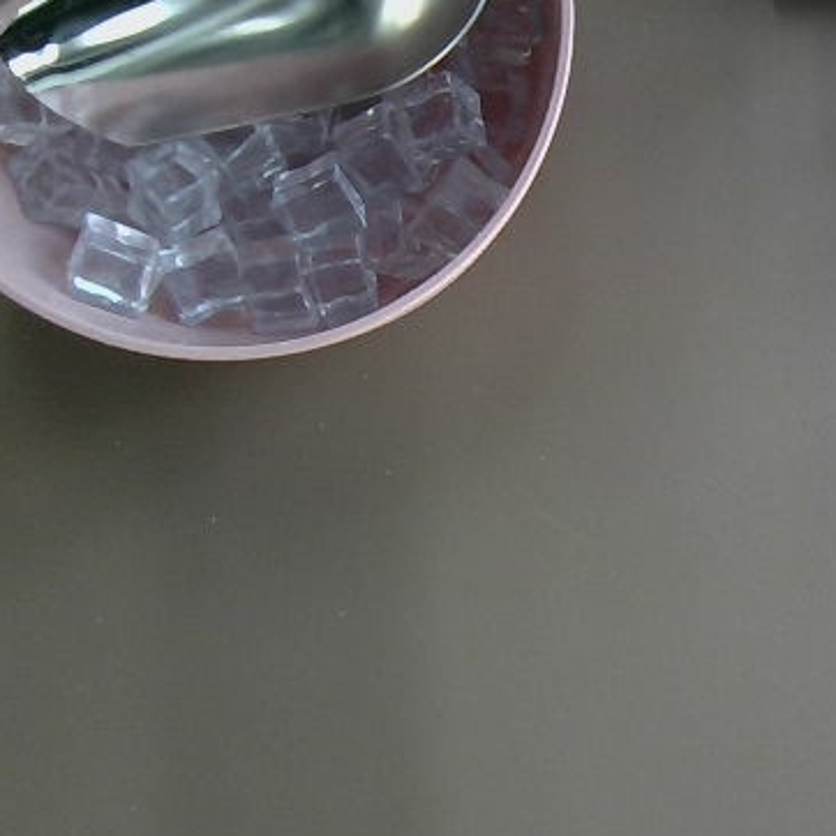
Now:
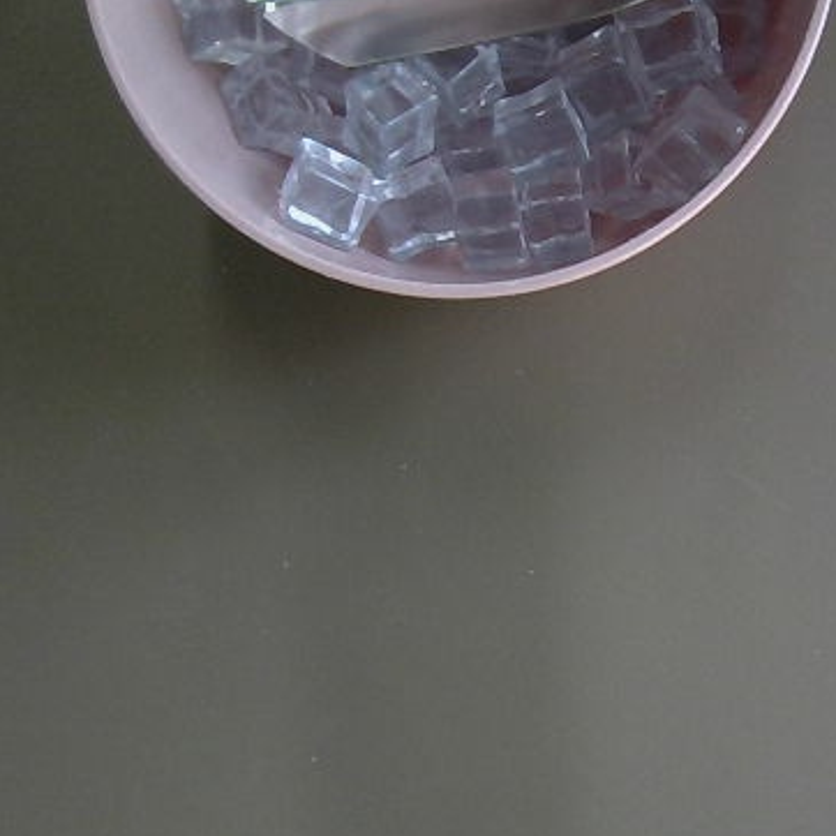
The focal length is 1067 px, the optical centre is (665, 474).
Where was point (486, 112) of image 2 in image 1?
[267, 184]
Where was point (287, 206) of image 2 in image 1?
[74, 278]
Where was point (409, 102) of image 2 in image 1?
[193, 177]
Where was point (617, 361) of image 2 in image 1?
[417, 410]
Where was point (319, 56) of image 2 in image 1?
[103, 137]
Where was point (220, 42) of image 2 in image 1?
[4, 126]
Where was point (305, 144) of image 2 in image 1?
[90, 219]
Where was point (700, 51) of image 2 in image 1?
[461, 128]
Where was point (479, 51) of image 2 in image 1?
[255, 131]
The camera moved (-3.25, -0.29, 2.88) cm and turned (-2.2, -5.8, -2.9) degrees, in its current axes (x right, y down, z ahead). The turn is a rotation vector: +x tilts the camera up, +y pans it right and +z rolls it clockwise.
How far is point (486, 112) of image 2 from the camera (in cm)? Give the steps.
Same point in image 1: (267, 184)
Lens distortion: small
With the camera's turn undone = (267, 184) rotated by (2.2, 5.8, 2.9) degrees = (398, 133)
Disparity in x = 398 - 486 = -88 px
Pixels from centre = 398 - 665 = -267 px
Depth = (focal length * move right - pixels from centre * move ahead) / disparity = (1067 * (-3.25) - (-267) * 2.88) / (-88) = (-3467.75 - (-768.96)) / (-88) = -2698.79 / (-88) = 30.7 cm
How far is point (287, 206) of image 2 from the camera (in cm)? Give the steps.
Same point in image 1: (74, 278)
Lens distortion: small
With the camera's turn undone = (74, 278) rotated by (2.2, 5.8, 2.9) degrees = (215, 220)
Disparity in x = 215 - 287 = -72 px
Pixels from centre = 215 - 665 = -450 px
Depth = (focal length * move right - pixels from centre * move ahead) / disparity = (1067 * (-3.25) - (-450) * 2.88) / (-72) = (-3467.75 - (-1296)) / (-72) = -2171.75 / (-72) = 30.2 cm
